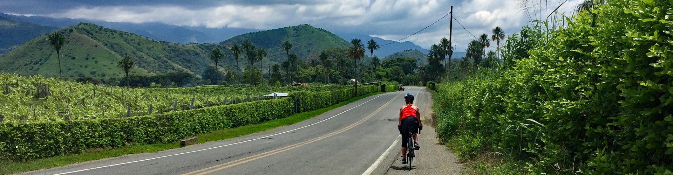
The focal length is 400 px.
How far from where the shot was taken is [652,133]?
331cm

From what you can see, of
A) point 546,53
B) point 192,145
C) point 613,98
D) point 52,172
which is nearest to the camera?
point 613,98

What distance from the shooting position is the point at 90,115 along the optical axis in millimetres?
20219

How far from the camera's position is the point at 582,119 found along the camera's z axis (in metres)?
4.81

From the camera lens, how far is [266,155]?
1394cm

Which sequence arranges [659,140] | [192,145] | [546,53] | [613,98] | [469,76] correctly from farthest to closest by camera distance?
[192,145]
[469,76]
[546,53]
[613,98]
[659,140]

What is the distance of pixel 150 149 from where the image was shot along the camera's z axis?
684 inches

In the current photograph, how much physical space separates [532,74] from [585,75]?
7.08ft

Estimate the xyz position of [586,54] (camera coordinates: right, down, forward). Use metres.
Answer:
(2.92, -0.39, 4.67)

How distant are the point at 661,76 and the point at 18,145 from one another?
1745 centimetres

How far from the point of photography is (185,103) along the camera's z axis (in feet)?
118

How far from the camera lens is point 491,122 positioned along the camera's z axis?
9164 mm

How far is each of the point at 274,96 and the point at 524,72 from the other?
1350 inches

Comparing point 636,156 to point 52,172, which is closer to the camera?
point 636,156

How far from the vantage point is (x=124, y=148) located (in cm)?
1708

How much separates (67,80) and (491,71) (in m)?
47.2

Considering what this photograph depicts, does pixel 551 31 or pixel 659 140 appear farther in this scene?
pixel 551 31

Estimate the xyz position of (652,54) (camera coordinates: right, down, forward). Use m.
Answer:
(2.47, -0.26, 3.13)

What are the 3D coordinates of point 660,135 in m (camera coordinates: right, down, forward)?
(2.72, 0.40, 3.35)

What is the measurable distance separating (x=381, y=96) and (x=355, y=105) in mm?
19790

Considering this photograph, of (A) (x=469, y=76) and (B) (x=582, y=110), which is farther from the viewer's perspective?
(A) (x=469, y=76)

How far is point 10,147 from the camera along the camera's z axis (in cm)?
1372

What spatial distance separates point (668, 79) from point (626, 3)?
122 cm
